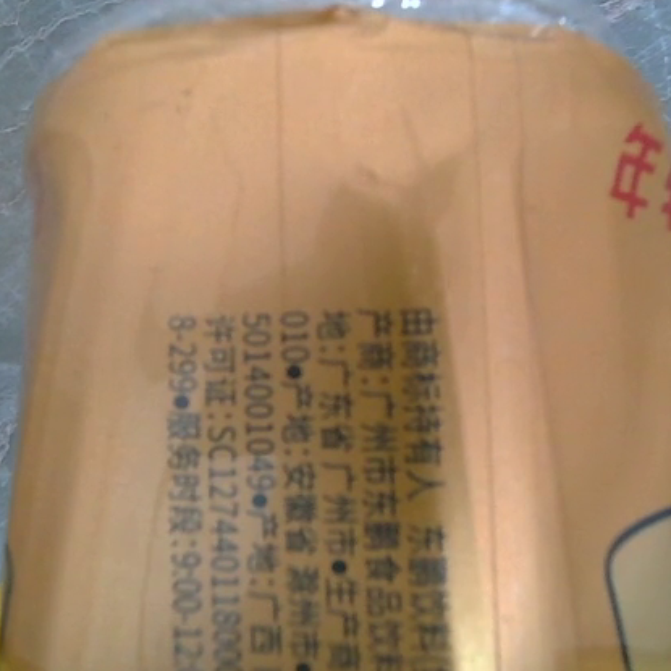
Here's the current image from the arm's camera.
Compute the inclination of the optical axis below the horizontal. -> 84°
